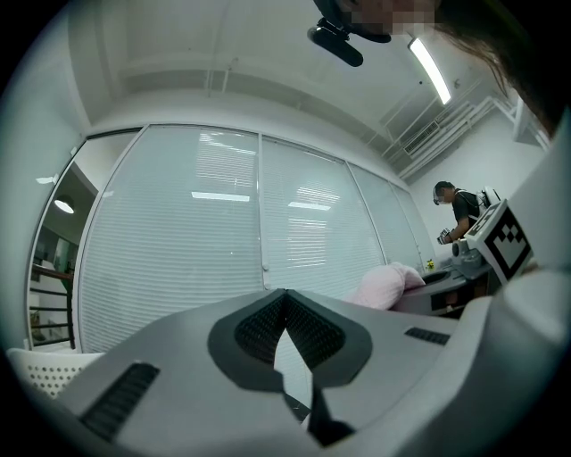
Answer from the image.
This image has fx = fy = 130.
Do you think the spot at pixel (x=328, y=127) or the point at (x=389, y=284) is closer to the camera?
The point at (x=389, y=284)
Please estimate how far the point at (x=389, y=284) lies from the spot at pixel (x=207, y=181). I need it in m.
0.938 meters
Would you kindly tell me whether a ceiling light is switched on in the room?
Yes, a ceiling light is switched on.
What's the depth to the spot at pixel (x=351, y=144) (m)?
2.017 meters
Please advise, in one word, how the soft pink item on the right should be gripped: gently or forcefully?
Gently
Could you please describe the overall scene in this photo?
The photo shows a bright indoor room seen through a wide fisheye lens, with a gripper's dark, ridged jaws in the foreground. Large glass panels with closed blinds line the wall behind, and a soft pink item rests toward the right. A person in a dark top stands farther back on the right, near a black-and-white square marker.
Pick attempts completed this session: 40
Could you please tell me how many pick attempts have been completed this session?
40 pick attempts have been completed this session.
